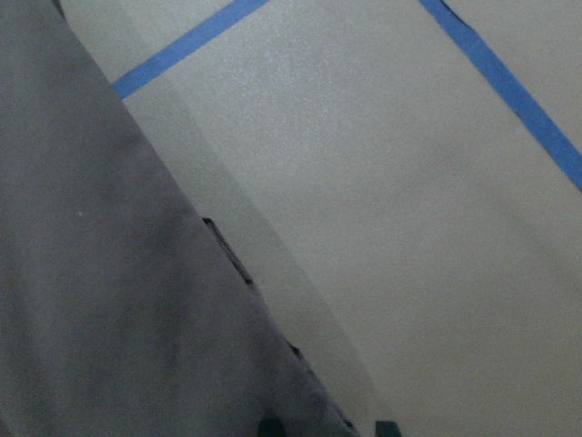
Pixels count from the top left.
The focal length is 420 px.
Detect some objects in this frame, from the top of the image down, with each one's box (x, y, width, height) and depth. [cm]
- blue tape: [419, 0, 163, 191], 17.0 cm
- blue tape: [113, 0, 155, 98], 19.5 cm
- gray cloth: [0, 0, 357, 437], 16.5 cm

